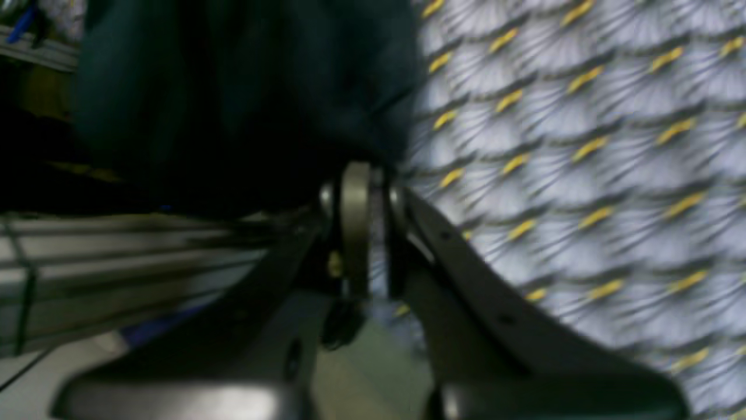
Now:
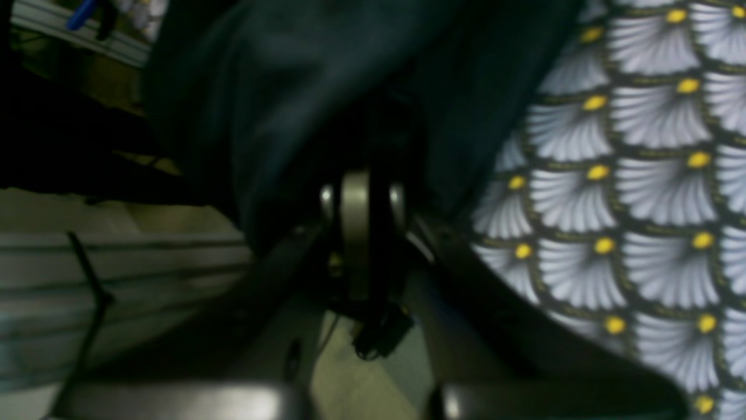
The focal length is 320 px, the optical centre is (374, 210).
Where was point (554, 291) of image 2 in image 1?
hidden
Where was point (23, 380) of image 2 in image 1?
out of view
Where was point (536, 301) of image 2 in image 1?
hidden
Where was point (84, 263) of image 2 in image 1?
[14, 246]
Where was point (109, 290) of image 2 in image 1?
[42, 268]
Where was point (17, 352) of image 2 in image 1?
out of view
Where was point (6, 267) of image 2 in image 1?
out of view
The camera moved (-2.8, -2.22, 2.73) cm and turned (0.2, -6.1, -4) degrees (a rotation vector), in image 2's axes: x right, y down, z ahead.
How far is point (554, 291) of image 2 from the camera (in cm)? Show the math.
Match in image 1: hidden, so can't triangulate
Depth: about 12.2 cm
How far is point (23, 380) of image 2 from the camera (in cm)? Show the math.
Match in image 1: out of view, so can't triangulate
Depth: about 15.2 cm
